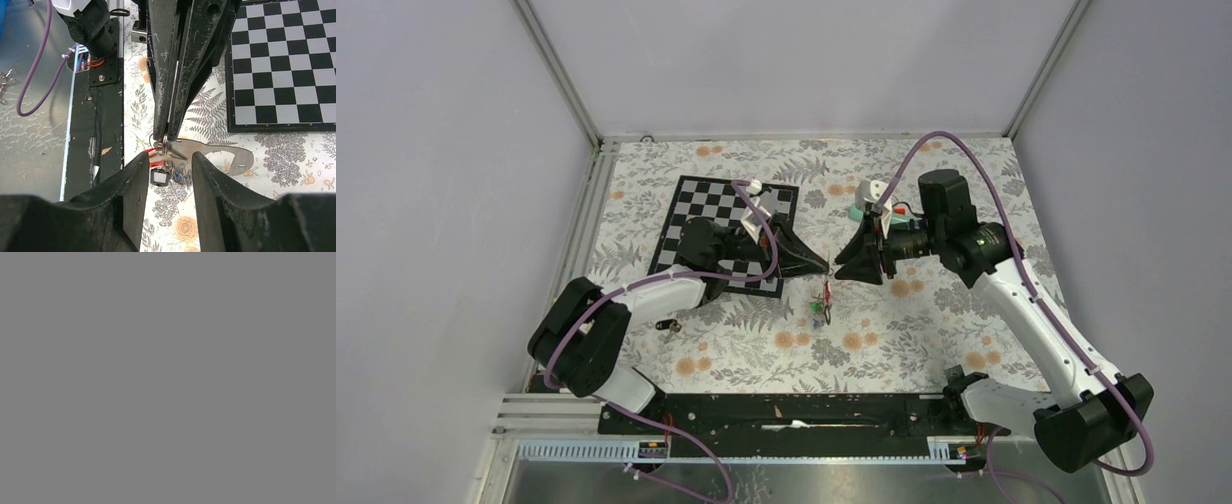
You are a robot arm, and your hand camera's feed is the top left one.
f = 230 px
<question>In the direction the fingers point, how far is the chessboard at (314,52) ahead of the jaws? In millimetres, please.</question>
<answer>Approximately 307 millimetres.</answer>
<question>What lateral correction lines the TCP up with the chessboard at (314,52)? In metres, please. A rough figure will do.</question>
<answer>That's 0.27 metres right.</answer>
